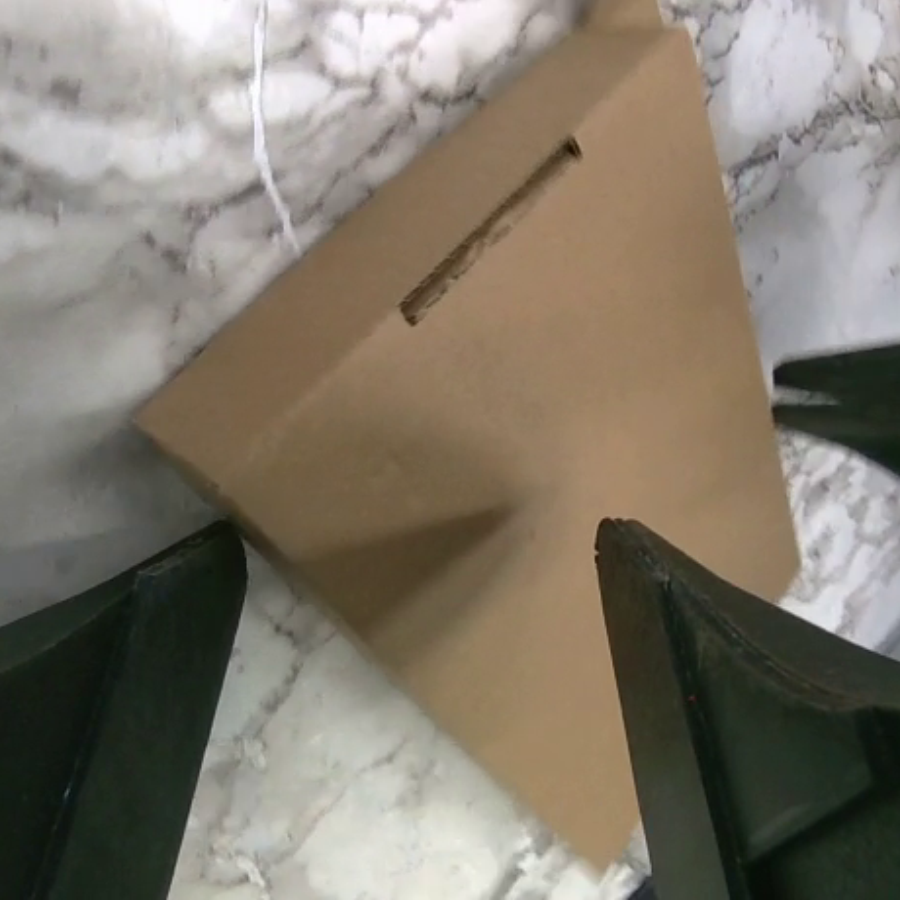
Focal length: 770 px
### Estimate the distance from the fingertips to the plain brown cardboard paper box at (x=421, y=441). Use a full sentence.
The distance separating the plain brown cardboard paper box at (x=421, y=441) from the fingertips is 2.3 centimeters.

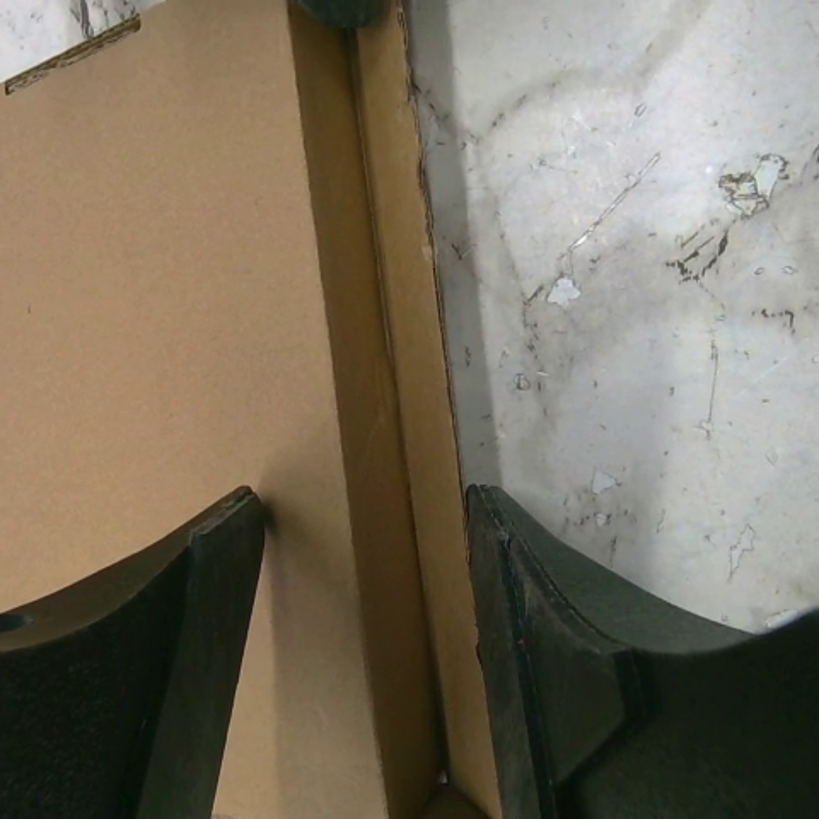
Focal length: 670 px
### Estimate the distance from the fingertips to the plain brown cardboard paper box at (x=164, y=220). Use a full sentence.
The distance separating the plain brown cardboard paper box at (x=164, y=220) from the fingertips is 8.1 centimeters.

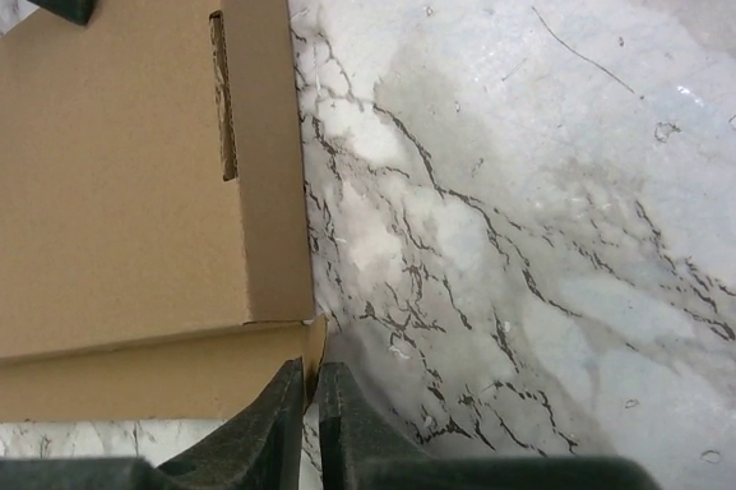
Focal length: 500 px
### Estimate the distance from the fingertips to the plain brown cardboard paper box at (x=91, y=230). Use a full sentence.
The distance separating the plain brown cardboard paper box at (x=91, y=230) from the fingertips is 9.1 centimeters.

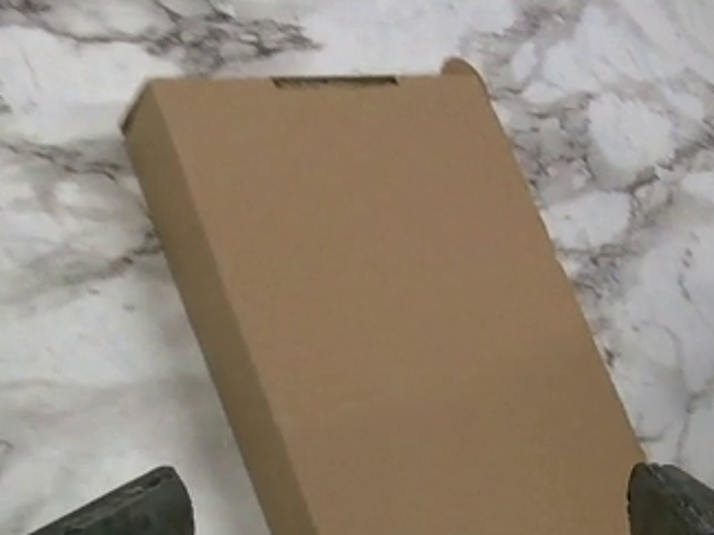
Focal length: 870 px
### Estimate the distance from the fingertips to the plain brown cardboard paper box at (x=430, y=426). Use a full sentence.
The distance separating the plain brown cardboard paper box at (x=430, y=426) from the fingertips is 11.3 centimeters.

